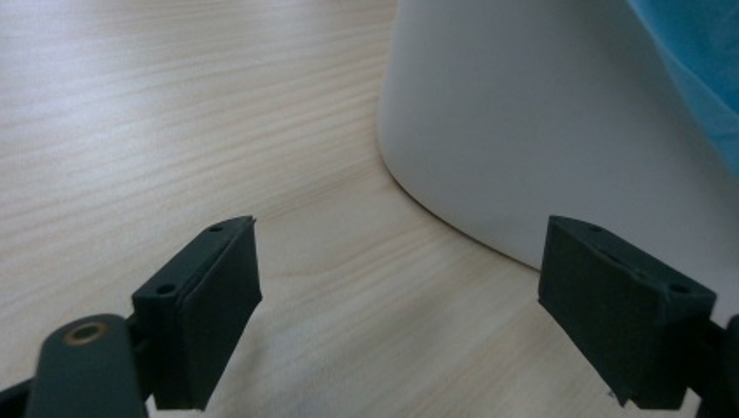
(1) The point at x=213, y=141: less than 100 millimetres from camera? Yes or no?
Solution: no
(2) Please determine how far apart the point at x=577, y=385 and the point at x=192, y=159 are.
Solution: Just about 166 millimetres.
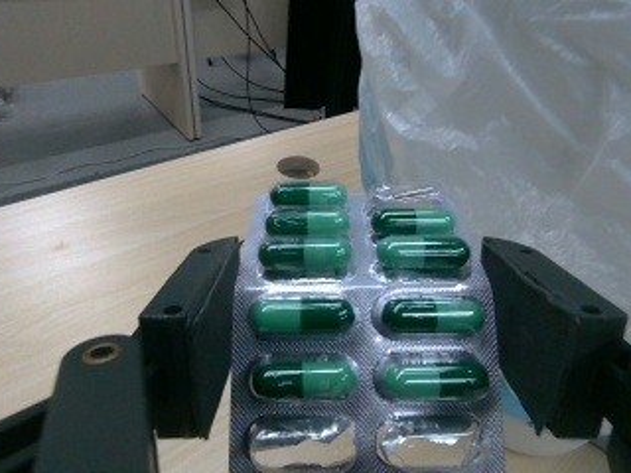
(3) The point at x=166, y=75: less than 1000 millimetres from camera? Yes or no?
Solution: no
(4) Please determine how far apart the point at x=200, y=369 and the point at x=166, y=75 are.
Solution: Just about 1888 millimetres.
